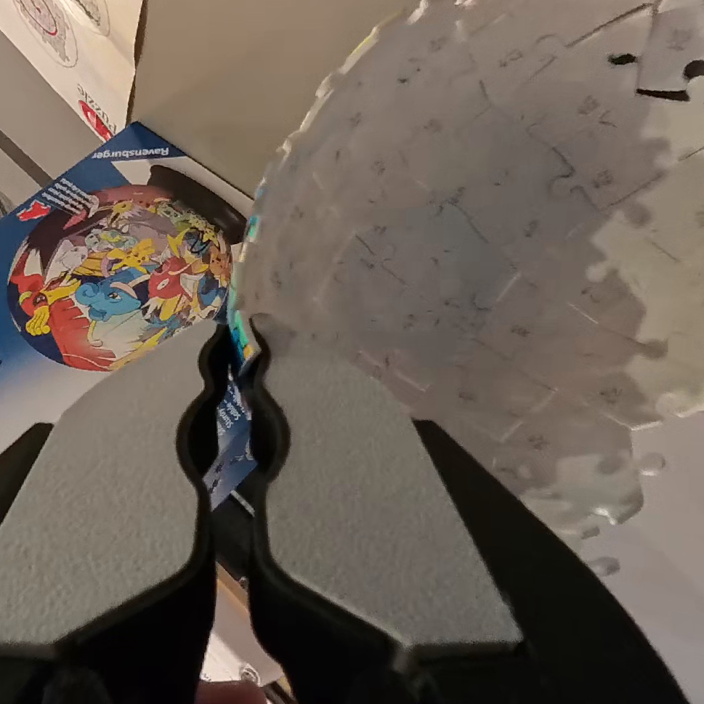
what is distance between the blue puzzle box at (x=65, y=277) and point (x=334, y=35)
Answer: Roughly 17.5 centimeters
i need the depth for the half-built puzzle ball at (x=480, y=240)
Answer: Roughly 18.4 centimeters
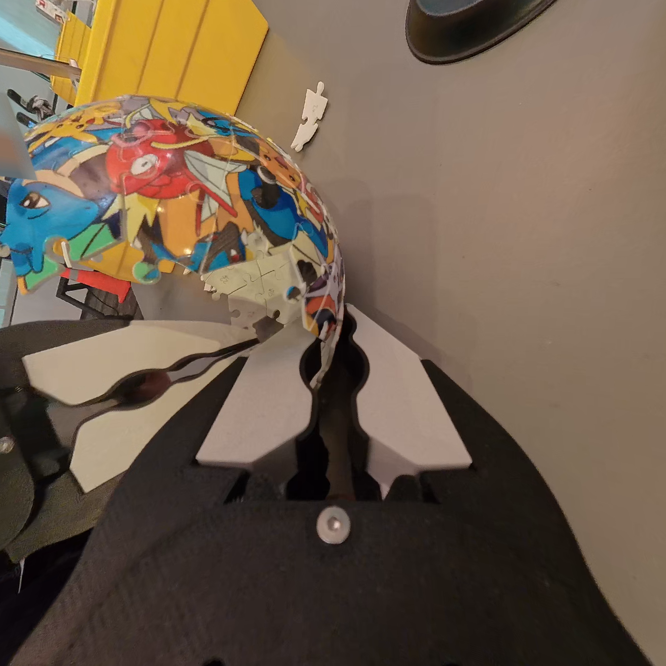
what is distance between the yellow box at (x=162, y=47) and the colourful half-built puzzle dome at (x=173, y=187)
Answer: Roughly 26.5 centimeters
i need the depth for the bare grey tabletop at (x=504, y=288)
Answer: Roughly 10.6 centimeters
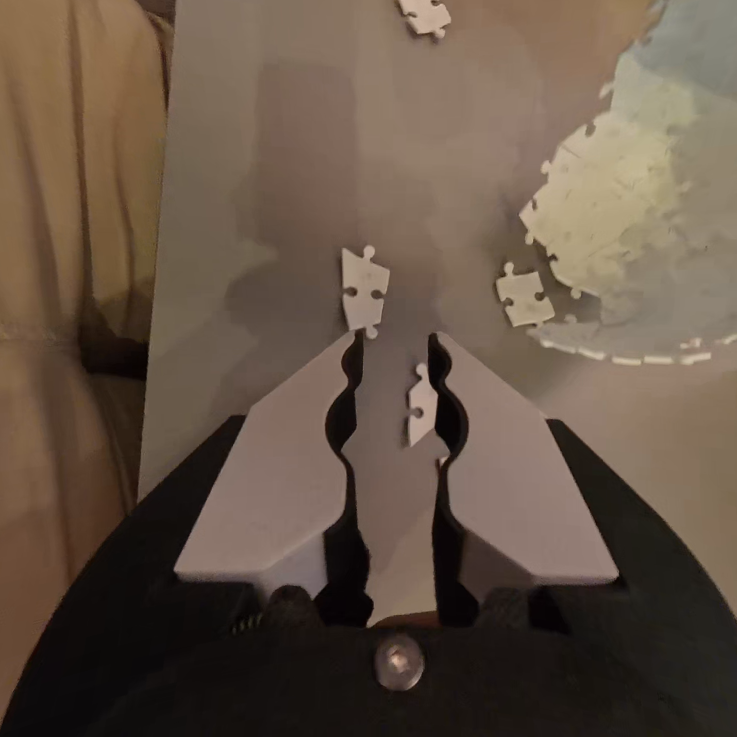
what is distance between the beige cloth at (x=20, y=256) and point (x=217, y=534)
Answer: Roughly 18.2 centimeters
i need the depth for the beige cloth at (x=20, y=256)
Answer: Roughly 18.5 centimeters
